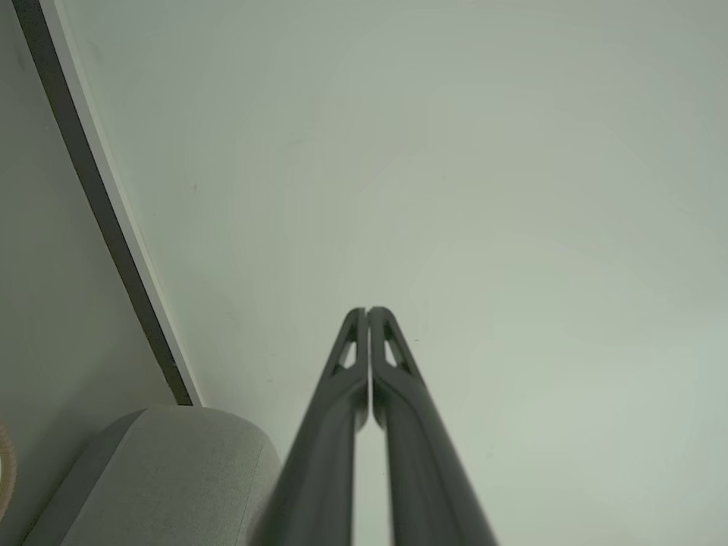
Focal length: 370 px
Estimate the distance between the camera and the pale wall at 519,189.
621 mm
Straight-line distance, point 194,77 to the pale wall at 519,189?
536 mm
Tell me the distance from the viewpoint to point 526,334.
780 mm
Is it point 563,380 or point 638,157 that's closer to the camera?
Point 638,157
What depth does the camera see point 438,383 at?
867 mm
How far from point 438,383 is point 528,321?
252 mm
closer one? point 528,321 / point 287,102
Point 287,102
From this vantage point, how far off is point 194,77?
547 mm
